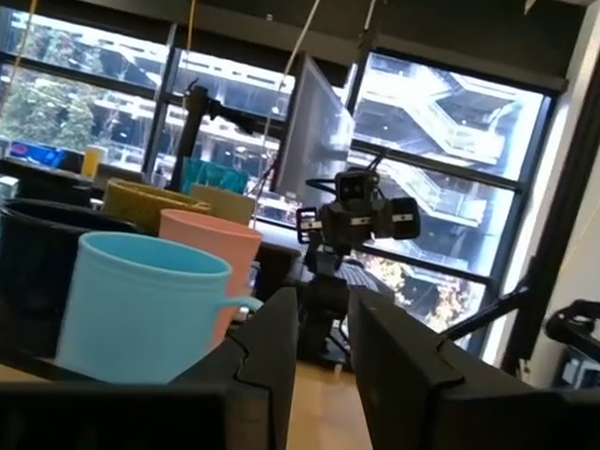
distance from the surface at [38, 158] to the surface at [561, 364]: 3.843 m.
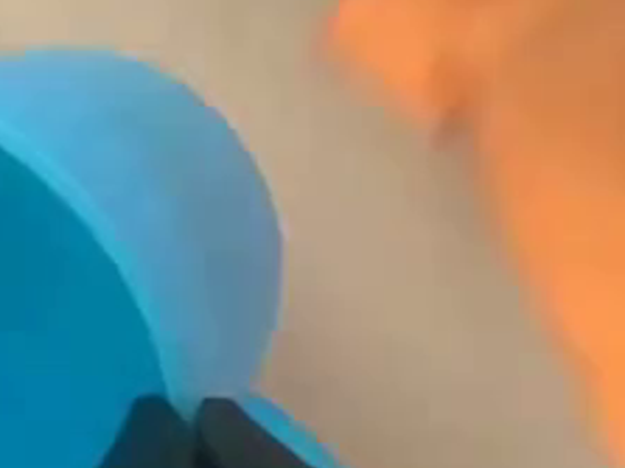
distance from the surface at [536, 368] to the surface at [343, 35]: 0.130 m.
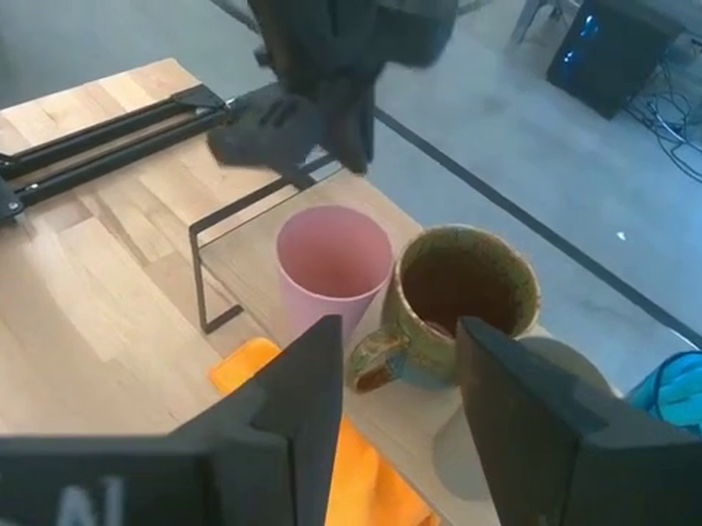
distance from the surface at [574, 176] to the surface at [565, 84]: 0.669 m.
